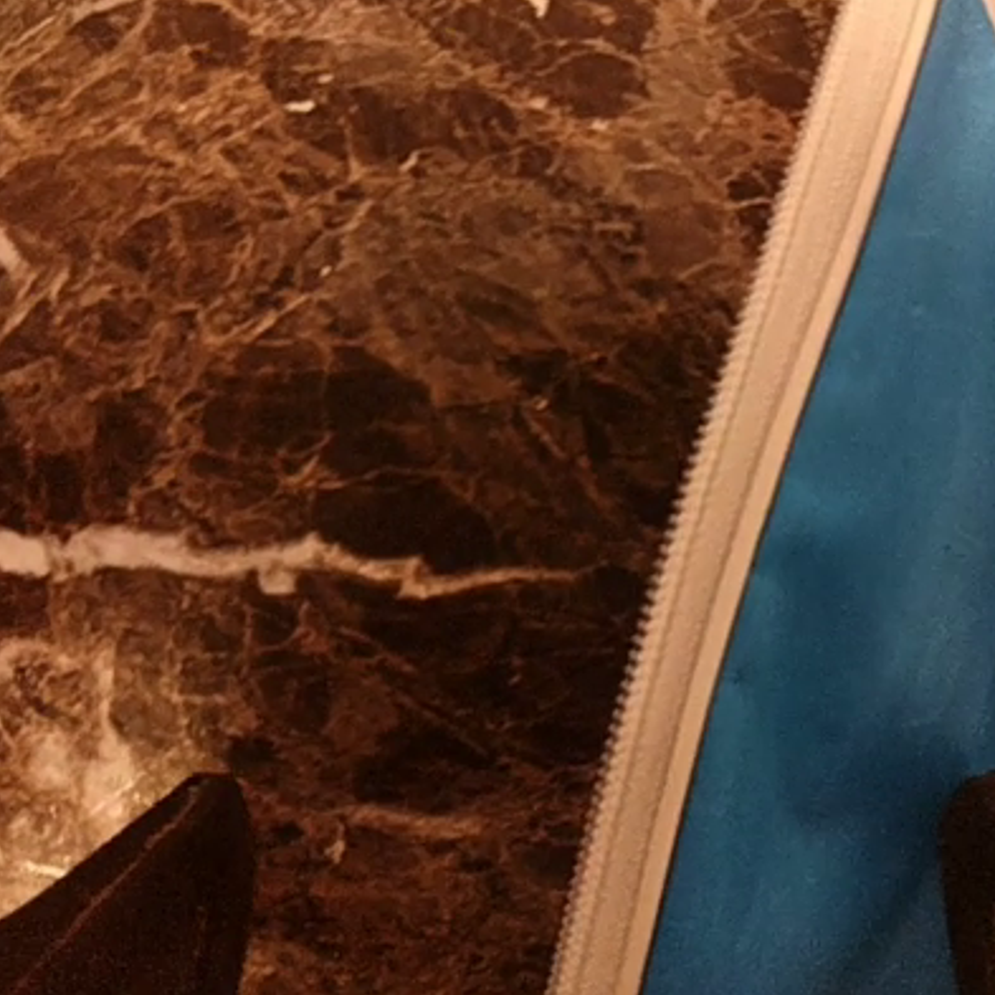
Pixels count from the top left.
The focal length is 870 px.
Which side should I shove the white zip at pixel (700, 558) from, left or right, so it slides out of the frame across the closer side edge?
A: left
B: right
A
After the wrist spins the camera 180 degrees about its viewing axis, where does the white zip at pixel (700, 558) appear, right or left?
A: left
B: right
A
